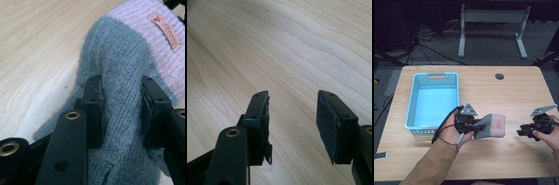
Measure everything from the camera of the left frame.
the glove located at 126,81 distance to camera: 3.6 inches.
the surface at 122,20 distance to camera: 4.3 inches.
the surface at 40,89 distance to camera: 9.0 inches.
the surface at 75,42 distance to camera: 11.0 inches.
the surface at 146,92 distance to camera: 3.4 inches.
